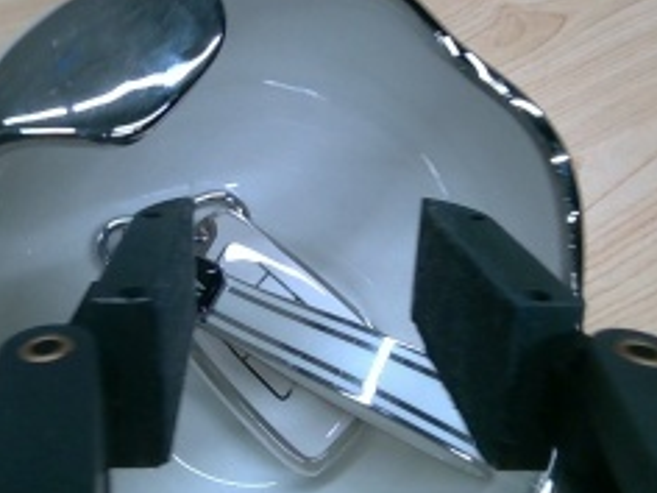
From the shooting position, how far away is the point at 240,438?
15.7cm

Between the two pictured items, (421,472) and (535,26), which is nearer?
(421,472)

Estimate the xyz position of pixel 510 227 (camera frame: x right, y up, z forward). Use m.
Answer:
(0.040, 0.004, 0.140)

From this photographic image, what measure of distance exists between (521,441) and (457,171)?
79 millimetres

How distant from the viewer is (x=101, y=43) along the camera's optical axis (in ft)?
0.279

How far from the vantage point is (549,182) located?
0.128m

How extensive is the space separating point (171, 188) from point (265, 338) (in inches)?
1.84

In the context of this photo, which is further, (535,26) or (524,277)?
(535,26)

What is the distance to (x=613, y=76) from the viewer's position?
26.2 cm

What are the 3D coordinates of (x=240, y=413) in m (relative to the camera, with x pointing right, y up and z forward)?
(-0.022, -0.041, 0.150)

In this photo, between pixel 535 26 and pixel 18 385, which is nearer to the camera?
pixel 18 385

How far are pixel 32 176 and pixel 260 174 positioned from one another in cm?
7.9

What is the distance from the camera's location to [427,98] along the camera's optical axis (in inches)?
5.53

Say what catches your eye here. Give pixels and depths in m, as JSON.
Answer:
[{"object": "shiny metal bowl", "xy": [73, 90], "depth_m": 0.081}]

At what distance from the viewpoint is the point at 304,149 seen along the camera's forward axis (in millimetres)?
157

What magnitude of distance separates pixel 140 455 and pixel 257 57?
91mm

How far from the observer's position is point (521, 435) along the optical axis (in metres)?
0.080

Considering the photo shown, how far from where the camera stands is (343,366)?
0.445 ft
